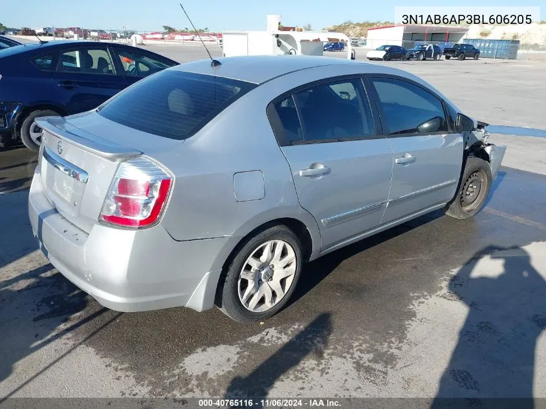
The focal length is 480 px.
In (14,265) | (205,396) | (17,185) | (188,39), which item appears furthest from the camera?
(188,39)

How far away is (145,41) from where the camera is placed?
57.6 m

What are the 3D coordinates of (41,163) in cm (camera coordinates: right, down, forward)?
(-158, -28, 327)

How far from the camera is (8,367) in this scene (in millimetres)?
2687

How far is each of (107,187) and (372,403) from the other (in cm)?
182

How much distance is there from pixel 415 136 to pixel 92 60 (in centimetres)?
516

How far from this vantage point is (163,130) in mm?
2949

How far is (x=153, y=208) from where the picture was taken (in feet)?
8.19

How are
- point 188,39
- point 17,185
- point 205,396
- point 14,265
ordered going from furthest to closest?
1. point 188,39
2. point 17,185
3. point 14,265
4. point 205,396

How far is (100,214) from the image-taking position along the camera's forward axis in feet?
8.46

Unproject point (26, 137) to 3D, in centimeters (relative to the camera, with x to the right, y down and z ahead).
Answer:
(-347, -94, 672)

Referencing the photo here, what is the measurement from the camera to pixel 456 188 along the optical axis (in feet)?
15.5

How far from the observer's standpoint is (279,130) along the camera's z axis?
10.1 ft

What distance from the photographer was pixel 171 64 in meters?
7.75

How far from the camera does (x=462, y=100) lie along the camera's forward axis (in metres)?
14.3

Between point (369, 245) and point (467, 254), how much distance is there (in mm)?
883

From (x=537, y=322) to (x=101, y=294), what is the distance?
113 inches

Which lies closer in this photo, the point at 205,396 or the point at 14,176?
the point at 205,396

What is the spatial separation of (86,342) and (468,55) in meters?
47.2

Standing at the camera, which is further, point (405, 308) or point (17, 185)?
point (17, 185)

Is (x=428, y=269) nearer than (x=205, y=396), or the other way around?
(x=205, y=396)

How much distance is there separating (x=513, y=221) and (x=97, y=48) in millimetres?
6146

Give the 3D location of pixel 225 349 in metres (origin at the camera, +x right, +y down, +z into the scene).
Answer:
(-0.29, 0.89, 2.91)
